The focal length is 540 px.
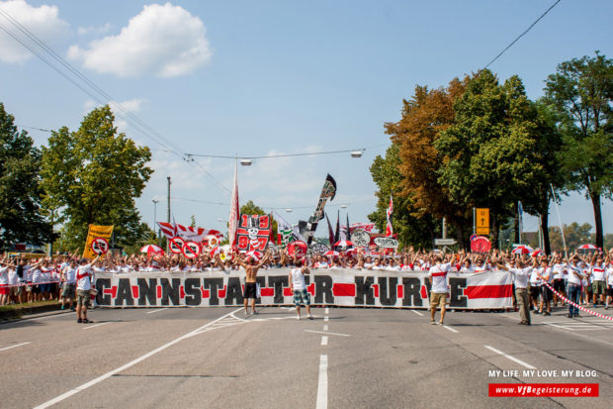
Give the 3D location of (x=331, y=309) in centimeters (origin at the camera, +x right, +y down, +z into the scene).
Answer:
(96, 397, 2034)

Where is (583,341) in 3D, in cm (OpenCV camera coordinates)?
(648, 319, 1254)

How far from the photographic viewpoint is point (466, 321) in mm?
16578

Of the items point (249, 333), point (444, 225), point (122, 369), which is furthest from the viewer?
point (444, 225)

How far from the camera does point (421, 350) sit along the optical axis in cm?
1037

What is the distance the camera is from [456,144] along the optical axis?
38.8 meters

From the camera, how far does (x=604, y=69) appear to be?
4381 centimetres

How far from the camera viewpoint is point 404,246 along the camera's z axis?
202 ft

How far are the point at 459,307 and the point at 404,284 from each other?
7.10 ft

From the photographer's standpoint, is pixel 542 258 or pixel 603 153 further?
pixel 603 153

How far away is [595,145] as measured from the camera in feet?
140

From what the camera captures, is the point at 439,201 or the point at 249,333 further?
the point at 439,201

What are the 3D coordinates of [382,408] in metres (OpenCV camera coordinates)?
(0.86, 2.33, 6.14)

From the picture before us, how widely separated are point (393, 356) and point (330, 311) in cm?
983

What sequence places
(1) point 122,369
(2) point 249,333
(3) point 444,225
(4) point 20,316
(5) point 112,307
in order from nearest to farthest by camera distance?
(1) point 122,369 → (2) point 249,333 → (4) point 20,316 → (5) point 112,307 → (3) point 444,225

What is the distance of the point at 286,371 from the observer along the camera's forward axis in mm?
8164

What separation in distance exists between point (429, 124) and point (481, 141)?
5.98 meters

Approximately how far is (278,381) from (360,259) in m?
14.1

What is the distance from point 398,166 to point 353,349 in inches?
1355

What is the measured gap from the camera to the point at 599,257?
21.0 meters

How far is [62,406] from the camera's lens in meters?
6.26

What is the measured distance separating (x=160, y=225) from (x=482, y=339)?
22.1 metres

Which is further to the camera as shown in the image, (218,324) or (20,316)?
(20,316)
